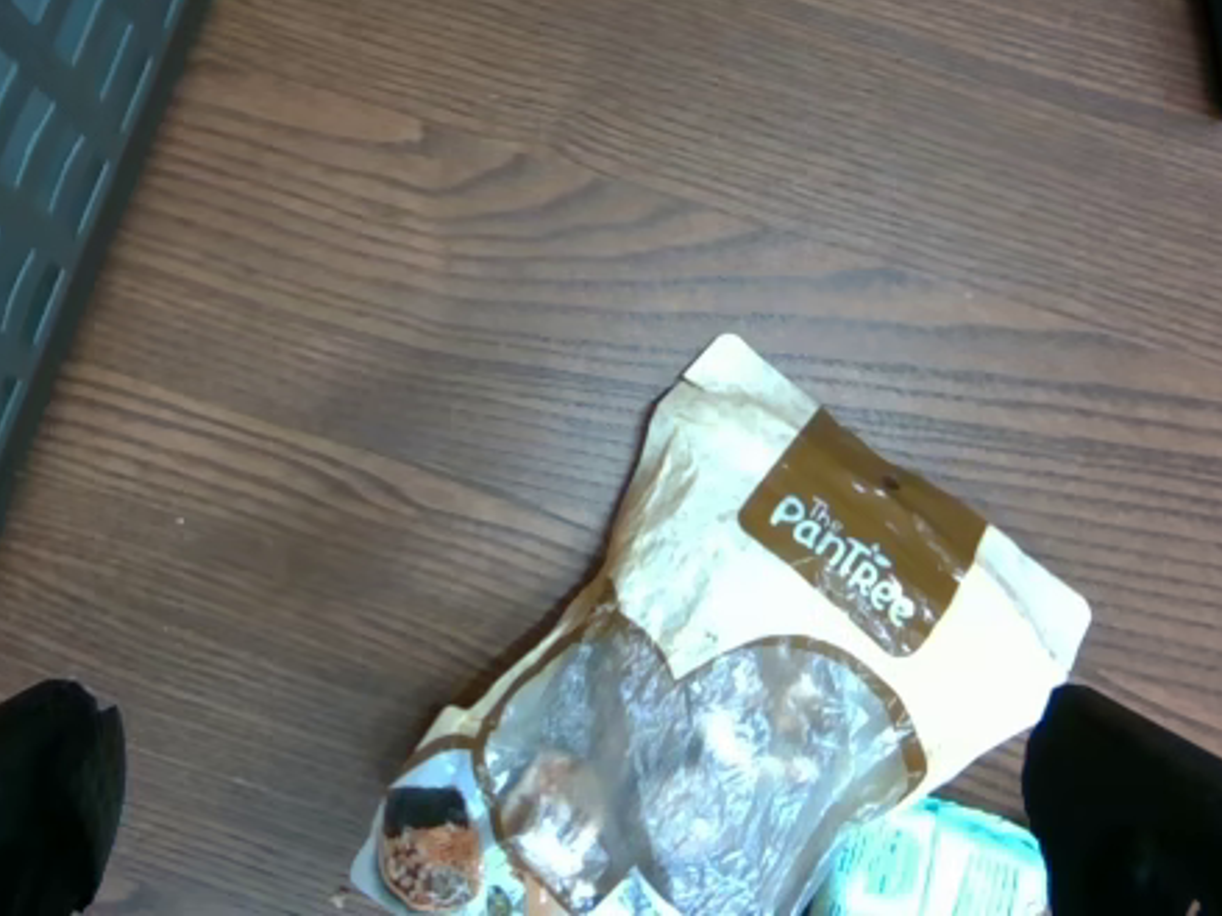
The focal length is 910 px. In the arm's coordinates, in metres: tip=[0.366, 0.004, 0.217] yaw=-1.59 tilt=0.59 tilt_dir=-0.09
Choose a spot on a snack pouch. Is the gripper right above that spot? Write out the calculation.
Snack pouch: at (814, 638)
Spot straight below the gripper: (509, 595)
Offset right in the picture ~ 0.096 m
Offset up in the picture ~ -0.011 m
Picture right, in the arm's axes = (cos(yaw), sin(yaw)) = (cos(-1.59), sin(-1.59)) = (-0.019, -1.000)
Picture up, in the arm's axes = (-sin(yaw), cos(yaw)) = (1.000, -0.019)
Move = offset right * picture right + offset up * picture up = 0.096 * (-0.019, -1.000) + (-0.011) * (1.000, -0.019) = (-0.013, -0.096) m
New position = tip + move = (0.366, 0.004) + (-0.013, -0.096) = (0.353, -0.092) m
Length of the move = sqrt((-0.013)**2 + (-0.096)**2) = 0.097 m
Lined up (within 0.02 m)? 0.097 >= 0.02, so no
